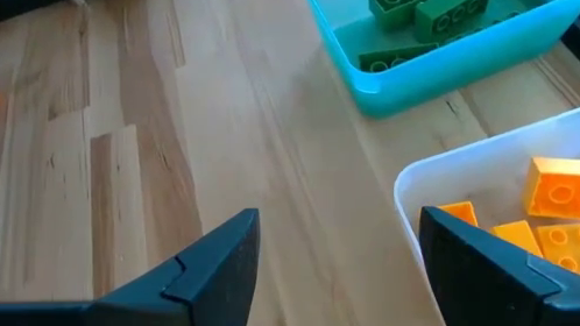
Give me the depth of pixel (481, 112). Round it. ~28 cm
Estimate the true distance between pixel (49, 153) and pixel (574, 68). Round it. ~45 cm
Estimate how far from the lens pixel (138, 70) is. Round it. ~38 cm
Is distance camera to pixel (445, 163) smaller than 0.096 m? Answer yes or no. No
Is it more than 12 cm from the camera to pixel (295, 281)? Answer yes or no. Yes
